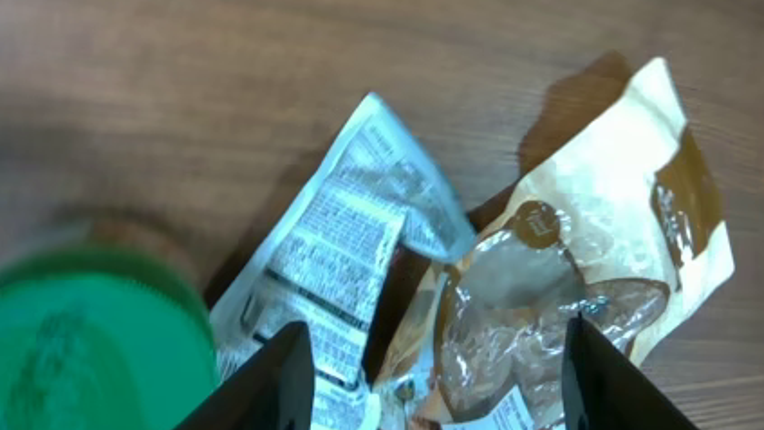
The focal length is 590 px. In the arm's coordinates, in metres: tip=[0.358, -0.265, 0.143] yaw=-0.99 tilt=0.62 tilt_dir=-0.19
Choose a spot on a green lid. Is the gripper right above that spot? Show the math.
Green lid: pixel (56, 374)
Where the gripper would land: (266, 218)
Offset right in the image ≈ -0.062 m
Offset up in the image ≈ -0.022 m
Image right, in the arm's axes = (cos(yaw), sin(yaw)) = (cos(-0.99), sin(-0.99)) = (0.549, -0.836)
Image up, in the arm's axes = (-sin(yaw), cos(yaw)) = (0.836, 0.549)
Move = offset right × image right + offset up × image up = -0.062 × (0.549, -0.836) + (-0.022) × (0.836, 0.549) = (-0.052, 0.040) m
Target = tip + move = (0.358, -0.265) + (-0.052, 0.040) = (0.306, -0.225) m
Length of the move = √((-0.052)² + 0.040²) = 0.066 m
Lined up (within 0.02 m)? 0.066 ≥ 0.02, so no
